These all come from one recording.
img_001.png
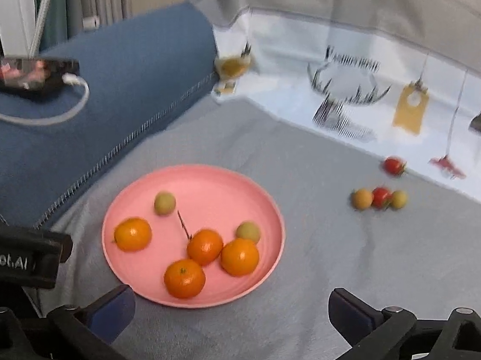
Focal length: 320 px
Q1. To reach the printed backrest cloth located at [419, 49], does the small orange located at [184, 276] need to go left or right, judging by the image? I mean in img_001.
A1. right

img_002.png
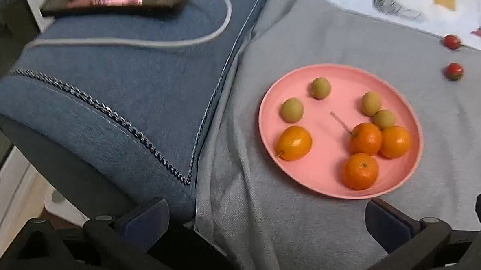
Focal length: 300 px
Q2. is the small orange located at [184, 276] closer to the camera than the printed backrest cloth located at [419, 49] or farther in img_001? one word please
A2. closer

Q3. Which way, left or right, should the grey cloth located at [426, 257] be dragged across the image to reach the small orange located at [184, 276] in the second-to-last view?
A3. left

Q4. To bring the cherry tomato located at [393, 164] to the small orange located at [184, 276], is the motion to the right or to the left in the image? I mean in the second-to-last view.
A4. left

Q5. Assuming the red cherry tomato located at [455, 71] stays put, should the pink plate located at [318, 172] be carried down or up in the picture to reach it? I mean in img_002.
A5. up

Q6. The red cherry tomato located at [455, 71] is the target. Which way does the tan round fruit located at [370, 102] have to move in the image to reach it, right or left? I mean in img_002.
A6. right

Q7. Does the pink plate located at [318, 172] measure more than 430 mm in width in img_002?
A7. no

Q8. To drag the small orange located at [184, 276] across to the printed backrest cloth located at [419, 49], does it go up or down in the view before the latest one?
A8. up

